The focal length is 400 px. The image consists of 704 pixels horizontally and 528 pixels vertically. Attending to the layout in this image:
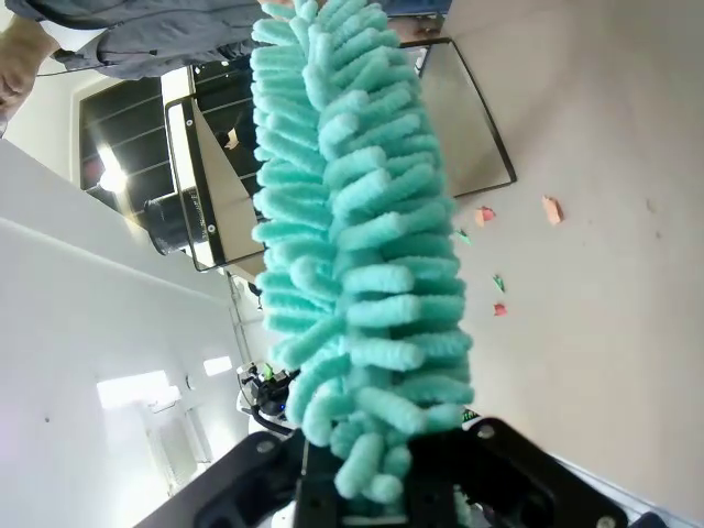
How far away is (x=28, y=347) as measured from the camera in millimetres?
1477

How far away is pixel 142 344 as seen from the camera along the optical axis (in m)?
2.751

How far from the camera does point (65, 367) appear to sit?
173.9 cm

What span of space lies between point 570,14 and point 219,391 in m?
4.548

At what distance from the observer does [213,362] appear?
425.7 centimetres

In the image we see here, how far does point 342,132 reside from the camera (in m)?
0.106

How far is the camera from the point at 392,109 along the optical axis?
0.110 meters

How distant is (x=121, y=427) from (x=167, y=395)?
31.25 inches

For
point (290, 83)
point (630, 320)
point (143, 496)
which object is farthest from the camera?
point (143, 496)

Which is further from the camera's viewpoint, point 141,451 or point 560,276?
point 141,451

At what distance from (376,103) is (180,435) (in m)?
3.428

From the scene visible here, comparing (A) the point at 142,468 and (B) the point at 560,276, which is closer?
(B) the point at 560,276

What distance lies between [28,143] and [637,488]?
18.007 feet

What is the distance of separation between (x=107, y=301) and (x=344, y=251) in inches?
112.24

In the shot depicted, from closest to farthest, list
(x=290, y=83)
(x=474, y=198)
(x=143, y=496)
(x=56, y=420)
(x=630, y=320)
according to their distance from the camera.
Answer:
(x=290, y=83)
(x=630, y=320)
(x=474, y=198)
(x=56, y=420)
(x=143, y=496)

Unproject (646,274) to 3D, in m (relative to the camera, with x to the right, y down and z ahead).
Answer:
(0.234, 0.002, 0.254)

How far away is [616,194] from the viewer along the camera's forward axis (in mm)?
266

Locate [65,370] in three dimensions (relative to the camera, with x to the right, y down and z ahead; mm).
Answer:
(-1593, 546, 1737)

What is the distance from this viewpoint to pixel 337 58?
4.49 inches

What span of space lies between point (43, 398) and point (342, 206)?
2175mm

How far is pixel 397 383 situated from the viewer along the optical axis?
101 millimetres

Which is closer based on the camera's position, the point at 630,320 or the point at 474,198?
the point at 630,320

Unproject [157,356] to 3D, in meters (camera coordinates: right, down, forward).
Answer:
(-1.603, 0.702, 2.937)
